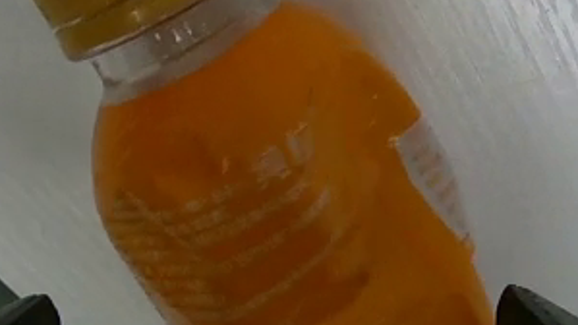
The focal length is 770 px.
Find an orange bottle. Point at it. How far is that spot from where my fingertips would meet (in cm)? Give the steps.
Where the fingertips would meet: pixel (276, 304), depth ≈ 14.9 cm
Orange bottle: pixel (275, 194), depth ≈ 13.0 cm
Forward = object depth - fingertip depth = 13.0 - 14.9 = -1.9 cm
Right of the fingertips ≈ 0.0 cm
Down from the fingertips ≈ -2.1 cm
Total distance = √(forward² + right² + down²) = √((-1.9)² + 0.0² + (-2.1)²) = 2.8 cm
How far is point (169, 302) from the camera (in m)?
0.141
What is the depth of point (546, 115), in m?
0.175
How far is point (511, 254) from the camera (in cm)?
19.6
